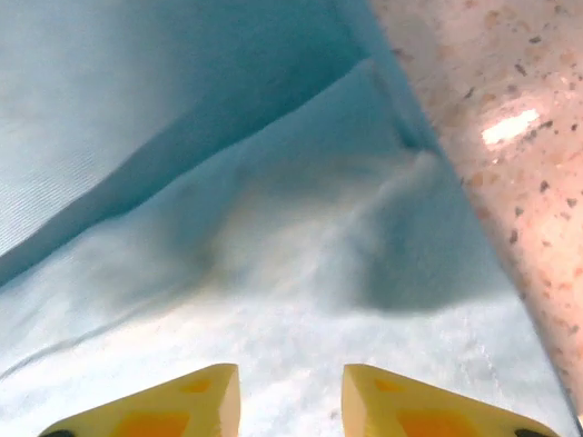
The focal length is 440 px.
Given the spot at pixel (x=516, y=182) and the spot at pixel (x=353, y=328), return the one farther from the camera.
the spot at pixel (x=353, y=328)
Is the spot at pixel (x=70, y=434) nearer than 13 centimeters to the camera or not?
yes
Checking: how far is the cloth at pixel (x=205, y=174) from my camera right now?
9.0 centimeters
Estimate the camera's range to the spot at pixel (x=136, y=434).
7.0 centimeters
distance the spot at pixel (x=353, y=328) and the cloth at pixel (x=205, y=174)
5.6 centimeters
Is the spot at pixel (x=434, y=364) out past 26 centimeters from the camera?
no
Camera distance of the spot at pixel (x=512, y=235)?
9.5 centimeters
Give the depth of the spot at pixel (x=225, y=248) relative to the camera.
10.0 centimeters
